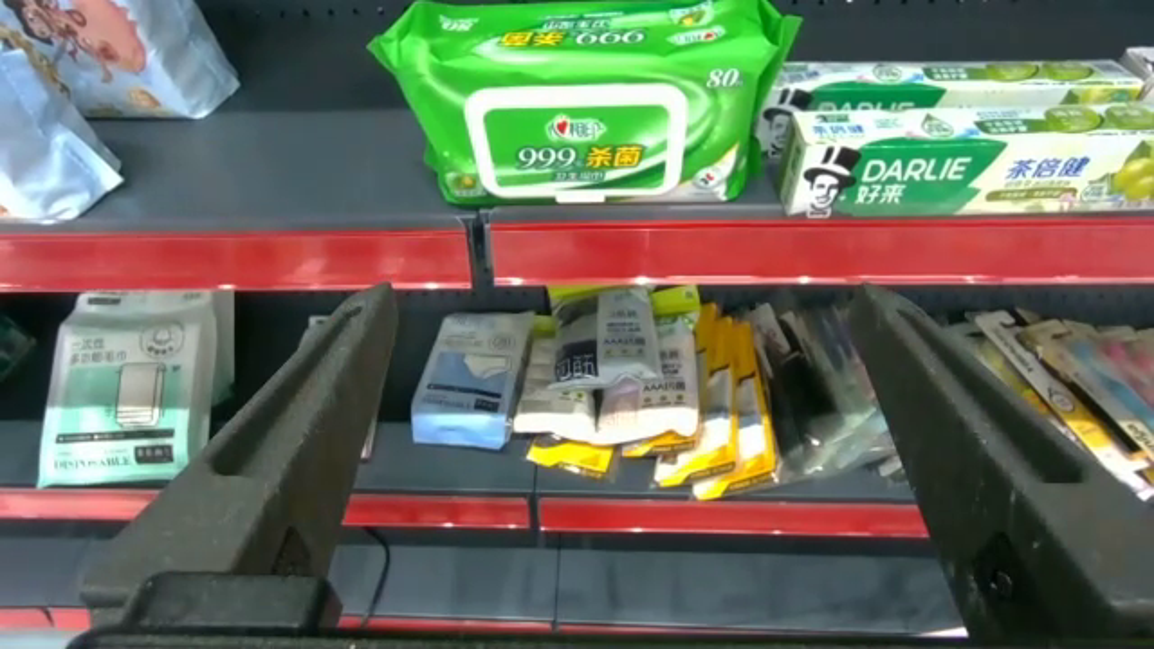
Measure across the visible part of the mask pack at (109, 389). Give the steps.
Physical size ≈ 19.4 cm
Opposite edges: (49, 389), (211, 389)
Apparent size = 211 - 49 = 162 px
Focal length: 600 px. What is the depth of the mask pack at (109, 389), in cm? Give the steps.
Depth = focal length * physical size / apparent size = 600 * 19.4 / 162 = 71.9 cm
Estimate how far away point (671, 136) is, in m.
0.323
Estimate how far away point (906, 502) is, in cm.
64.7
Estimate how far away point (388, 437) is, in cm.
76.2
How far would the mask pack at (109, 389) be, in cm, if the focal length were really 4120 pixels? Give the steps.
Depth = focal length * physical size / apparent size = 4120 * 19.4 / 162 = 493.4 cm
